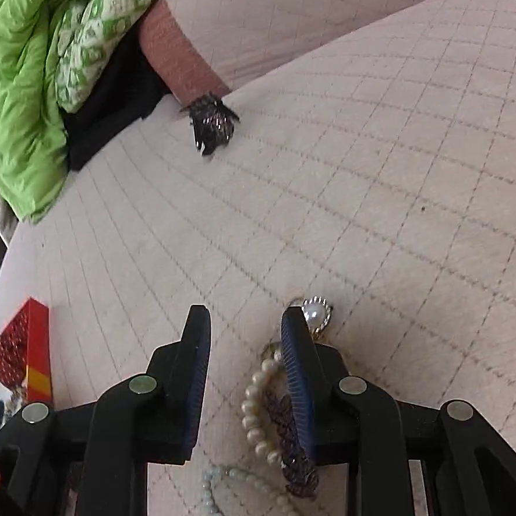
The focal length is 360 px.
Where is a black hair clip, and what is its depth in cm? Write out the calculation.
Pixel: (212, 120)
Edge pixels: (194, 135), (228, 107)
Apparent size = sqrt((228 - 194)**2 + (135 - 107)**2) = 44 px
Actual size ~ 4.7 cm
Distance from the camera = focal length * actual size / apparent size = 360 * 4.7 / 44 = 38.5 cm
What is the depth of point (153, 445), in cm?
6.3
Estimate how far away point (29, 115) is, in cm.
55.7
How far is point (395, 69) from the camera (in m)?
0.281
